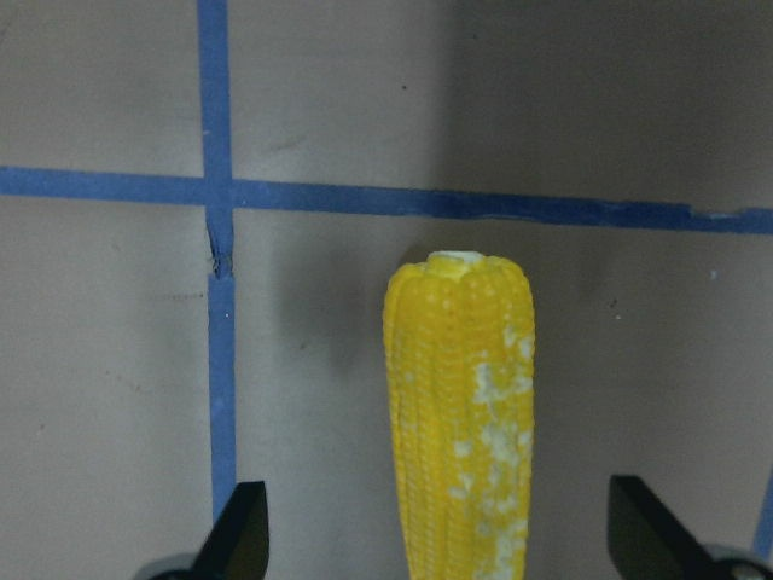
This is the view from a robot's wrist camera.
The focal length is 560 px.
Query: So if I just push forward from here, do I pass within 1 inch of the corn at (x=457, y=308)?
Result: No.
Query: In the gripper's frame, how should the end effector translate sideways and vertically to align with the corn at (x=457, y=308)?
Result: 0.3 inches to the right, 2.1 inches up.
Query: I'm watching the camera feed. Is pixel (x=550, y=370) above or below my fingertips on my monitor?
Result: Above.
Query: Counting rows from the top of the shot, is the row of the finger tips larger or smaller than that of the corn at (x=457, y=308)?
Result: Larger.
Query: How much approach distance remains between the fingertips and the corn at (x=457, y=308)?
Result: Approx. 0.2 inches.
